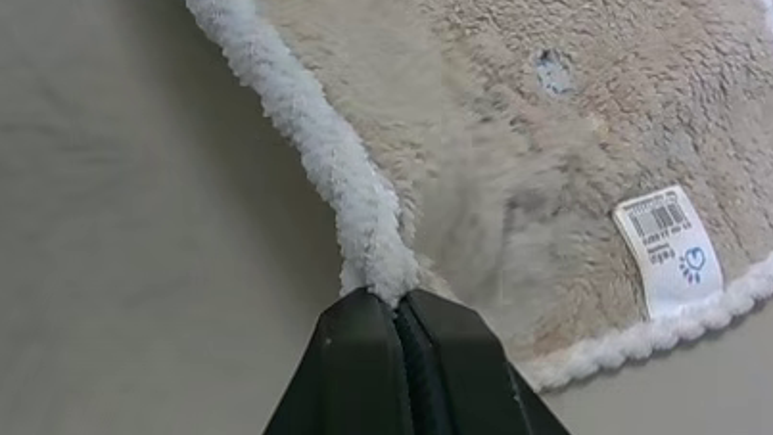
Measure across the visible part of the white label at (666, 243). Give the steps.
Real size ≈ 2.8 cm
Opposite edges: (649, 194), (690, 307)
Size in pixels = √((690 - 649)² + (307 - 194)²) = 120 px
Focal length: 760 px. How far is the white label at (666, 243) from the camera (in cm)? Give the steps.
Depth = focal length · real size / size in pixels = 760 · 2.8 / 120 = 17.7 cm
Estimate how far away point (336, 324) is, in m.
0.082
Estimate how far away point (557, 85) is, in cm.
16.3
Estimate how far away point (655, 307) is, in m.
0.167
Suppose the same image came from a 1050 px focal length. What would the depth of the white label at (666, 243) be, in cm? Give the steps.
Depth = focal length · real size / size in pixels = 1050 · 2.8 / 120 = 24.5 cm
